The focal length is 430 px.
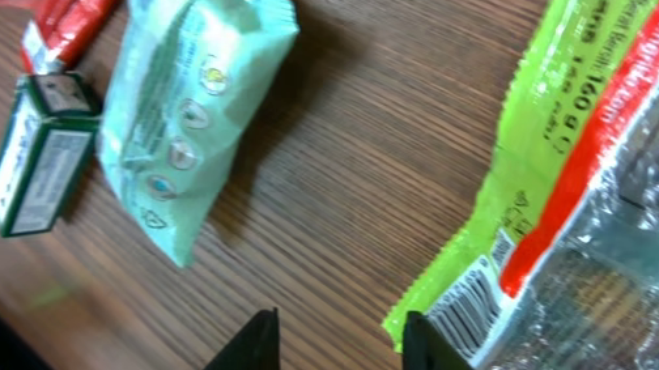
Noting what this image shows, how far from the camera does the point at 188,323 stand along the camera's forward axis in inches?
8.89

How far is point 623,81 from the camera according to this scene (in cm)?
9.7

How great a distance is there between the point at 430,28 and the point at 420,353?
0.097 m

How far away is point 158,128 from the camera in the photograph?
0.156 m

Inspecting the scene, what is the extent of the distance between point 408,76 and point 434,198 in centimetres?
4.2

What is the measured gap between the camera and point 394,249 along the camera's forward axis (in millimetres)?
158

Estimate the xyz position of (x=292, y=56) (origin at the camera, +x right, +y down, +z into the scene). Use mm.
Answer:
(-14, -48, 157)

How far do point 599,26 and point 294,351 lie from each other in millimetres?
169

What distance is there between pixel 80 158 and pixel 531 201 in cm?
21.0

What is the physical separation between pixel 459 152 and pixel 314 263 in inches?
2.99

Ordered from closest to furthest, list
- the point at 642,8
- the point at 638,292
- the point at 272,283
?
the point at 642,8 < the point at 638,292 < the point at 272,283

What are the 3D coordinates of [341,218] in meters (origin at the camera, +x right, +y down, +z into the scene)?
(0.005, 0.013, 0.165)

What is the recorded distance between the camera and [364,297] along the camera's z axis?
17.0 centimetres

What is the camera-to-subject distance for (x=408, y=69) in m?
0.138

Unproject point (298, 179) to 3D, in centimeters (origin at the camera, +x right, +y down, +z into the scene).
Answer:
(-1.2, -0.2, 17.0)

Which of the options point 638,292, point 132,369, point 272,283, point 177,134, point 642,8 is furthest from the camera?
point 132,369

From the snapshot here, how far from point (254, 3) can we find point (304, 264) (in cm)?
10.3

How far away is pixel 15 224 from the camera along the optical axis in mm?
230

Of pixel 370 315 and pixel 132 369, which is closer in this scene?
pixel 370 315

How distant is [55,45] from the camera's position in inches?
7.96

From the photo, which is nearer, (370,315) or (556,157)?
(556,157)

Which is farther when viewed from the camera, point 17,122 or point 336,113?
point 17,122

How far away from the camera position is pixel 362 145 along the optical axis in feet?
0.501
